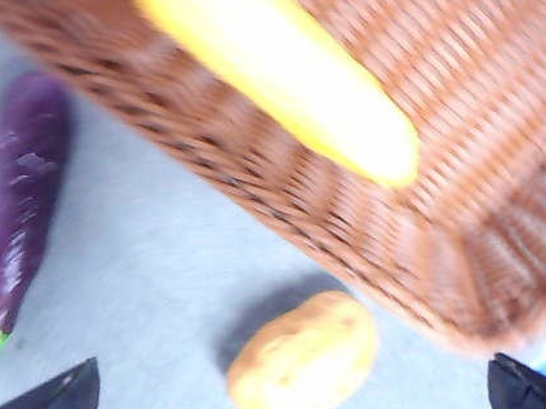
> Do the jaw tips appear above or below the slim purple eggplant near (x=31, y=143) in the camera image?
Below
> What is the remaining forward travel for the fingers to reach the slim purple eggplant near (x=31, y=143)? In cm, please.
21.2 centimeters
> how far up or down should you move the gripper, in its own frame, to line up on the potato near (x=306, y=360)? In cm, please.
Down by 9.7 centimeters
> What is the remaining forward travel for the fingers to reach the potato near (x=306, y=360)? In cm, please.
17.2 centimeters
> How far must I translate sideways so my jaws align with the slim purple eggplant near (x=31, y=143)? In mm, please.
Left by 145 millimeters
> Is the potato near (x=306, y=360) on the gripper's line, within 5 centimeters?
No
